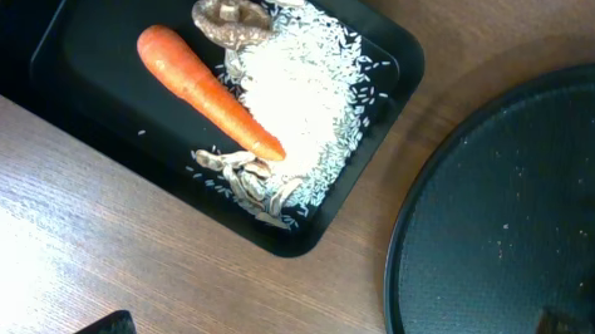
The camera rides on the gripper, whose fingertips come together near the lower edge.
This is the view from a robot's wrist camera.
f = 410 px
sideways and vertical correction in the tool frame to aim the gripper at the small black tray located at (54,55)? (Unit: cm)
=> Left: 21.9cm; up: 2.6cm.
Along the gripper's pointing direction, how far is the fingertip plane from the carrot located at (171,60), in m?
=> 0.227m.
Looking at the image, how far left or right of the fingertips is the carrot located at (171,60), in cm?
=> Left: 11.9cm.
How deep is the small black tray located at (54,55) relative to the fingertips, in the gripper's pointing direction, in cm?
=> 25.2cm.
